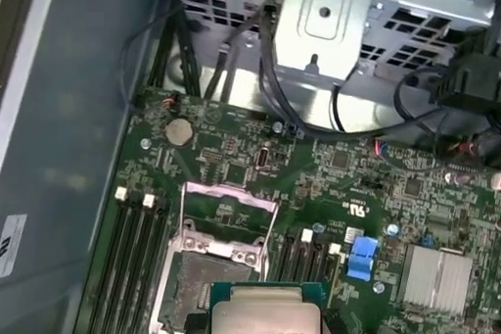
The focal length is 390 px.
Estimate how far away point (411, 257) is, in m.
0.279
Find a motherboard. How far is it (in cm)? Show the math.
Location: (426, 232)
Endpoints: (101, 224), (497, 312)
Apparent size = √((497 − 101)² + (312 − 224)²) = 406 px
True size ≈ 30.0 cm
Distance from the camera = focal length × true size / apparent size = 390 × 30.0 / 406 = 28.8 cm
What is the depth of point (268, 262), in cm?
28.6
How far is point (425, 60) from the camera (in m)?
0.283
